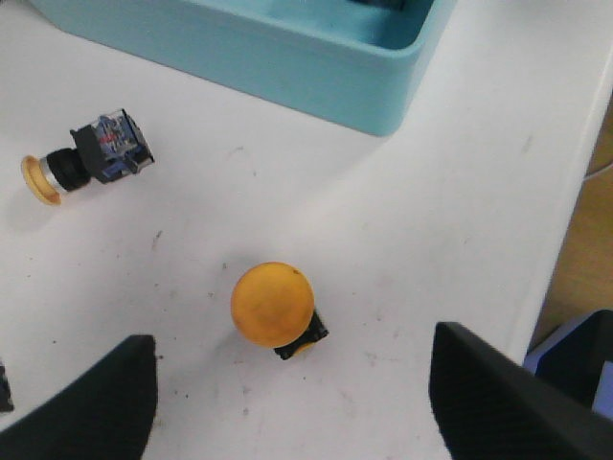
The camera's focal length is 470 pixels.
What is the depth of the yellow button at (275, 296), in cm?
22.1
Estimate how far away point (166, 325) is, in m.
0.296
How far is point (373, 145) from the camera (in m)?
0.312
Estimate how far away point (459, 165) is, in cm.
30.0
